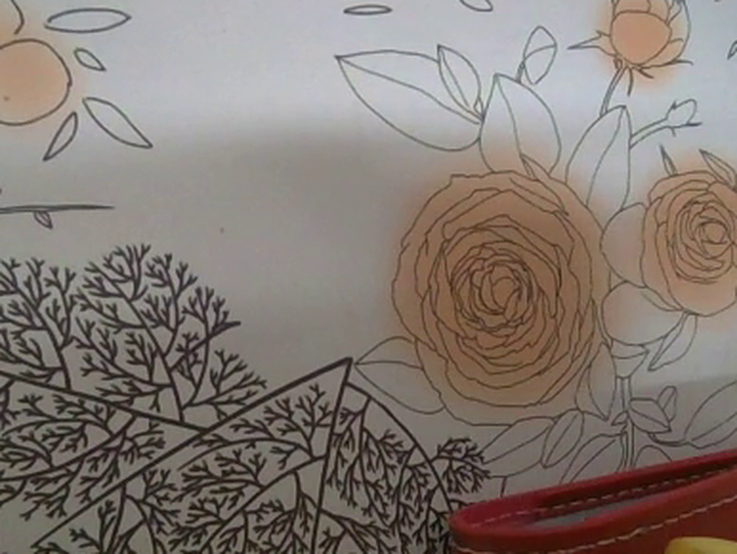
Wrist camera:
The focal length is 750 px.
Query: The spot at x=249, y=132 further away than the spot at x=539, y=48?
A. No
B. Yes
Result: A. No
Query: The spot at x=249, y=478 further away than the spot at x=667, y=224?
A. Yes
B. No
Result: B. No
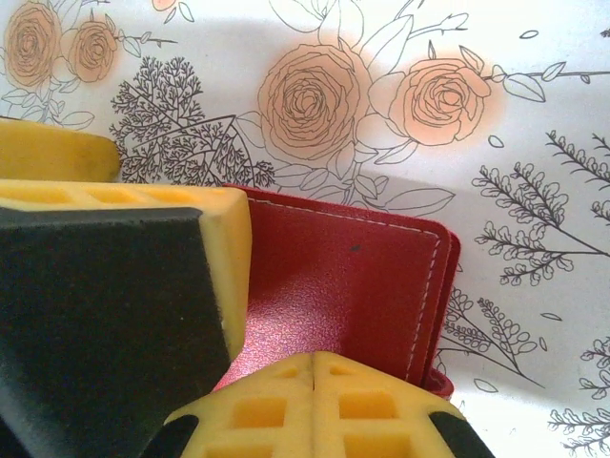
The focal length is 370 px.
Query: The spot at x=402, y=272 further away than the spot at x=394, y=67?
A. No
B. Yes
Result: A. No
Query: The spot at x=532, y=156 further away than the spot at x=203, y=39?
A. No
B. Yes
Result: A. No
